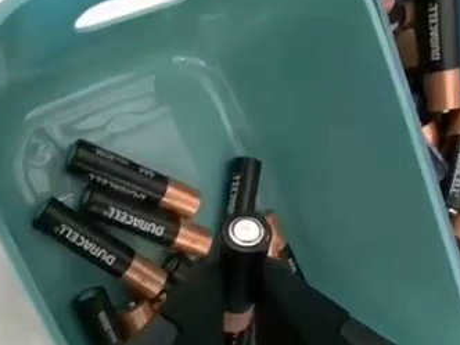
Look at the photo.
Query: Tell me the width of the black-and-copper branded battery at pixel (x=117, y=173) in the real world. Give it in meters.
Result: 0.010m
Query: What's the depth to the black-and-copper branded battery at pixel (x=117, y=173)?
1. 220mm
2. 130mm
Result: 2. 130mm
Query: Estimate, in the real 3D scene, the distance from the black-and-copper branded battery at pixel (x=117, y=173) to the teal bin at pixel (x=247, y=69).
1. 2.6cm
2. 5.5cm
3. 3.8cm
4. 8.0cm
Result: 2. 5.5cm
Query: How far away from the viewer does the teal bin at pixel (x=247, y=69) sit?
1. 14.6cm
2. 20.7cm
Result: 1. 14.6cm
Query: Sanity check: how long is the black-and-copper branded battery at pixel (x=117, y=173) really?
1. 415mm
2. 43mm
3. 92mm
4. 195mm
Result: 2. 43mm
